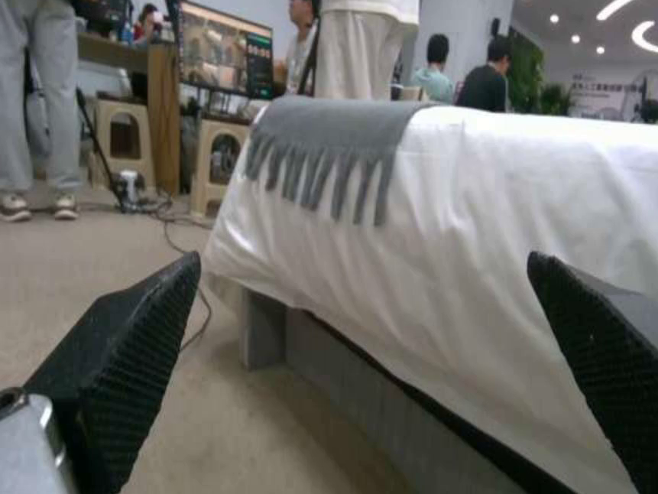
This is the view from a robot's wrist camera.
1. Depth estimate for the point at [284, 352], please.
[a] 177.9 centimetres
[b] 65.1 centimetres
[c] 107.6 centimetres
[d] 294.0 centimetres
c
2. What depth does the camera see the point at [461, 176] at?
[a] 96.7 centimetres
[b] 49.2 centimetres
b
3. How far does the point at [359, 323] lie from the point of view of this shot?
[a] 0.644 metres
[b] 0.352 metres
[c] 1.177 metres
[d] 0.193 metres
a
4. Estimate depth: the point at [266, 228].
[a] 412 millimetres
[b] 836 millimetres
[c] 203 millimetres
b
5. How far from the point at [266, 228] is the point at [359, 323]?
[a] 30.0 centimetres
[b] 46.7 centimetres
a
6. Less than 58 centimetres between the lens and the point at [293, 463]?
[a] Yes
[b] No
b
